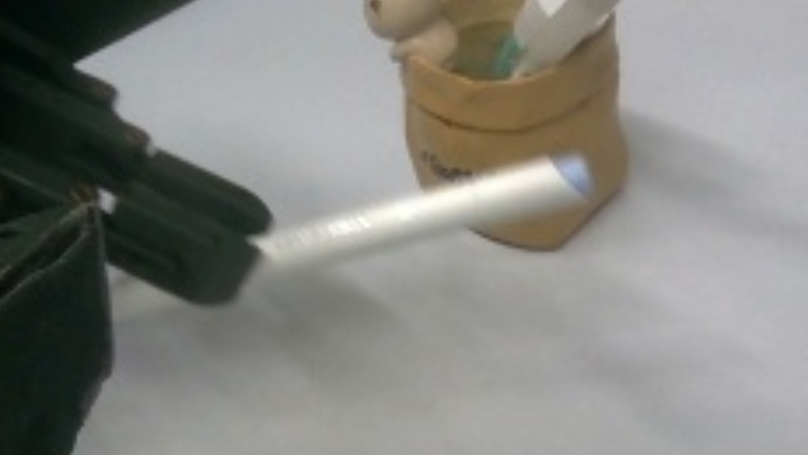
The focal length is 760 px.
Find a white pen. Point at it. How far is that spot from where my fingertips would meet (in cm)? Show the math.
Where the fingertips would meet: at (451, 236), depth ≈ 11.2 cm
White pen: at (543, 183), depth ≈ 18.8 cm
Ahead = object depth − fingertip depth = 18.8 − 11.2 = 7.6 cm
Right of the fingertips ≈ 2.9 cm
Down from the fingertips ≈ -0.8 cm
Total distance = √(ahead² + right² + down²) = √(7.6² + 2.9² + (-0.8)²) = 8.2 cm
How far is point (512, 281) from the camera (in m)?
0.277
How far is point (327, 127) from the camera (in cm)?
38.8
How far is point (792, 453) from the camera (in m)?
0.204
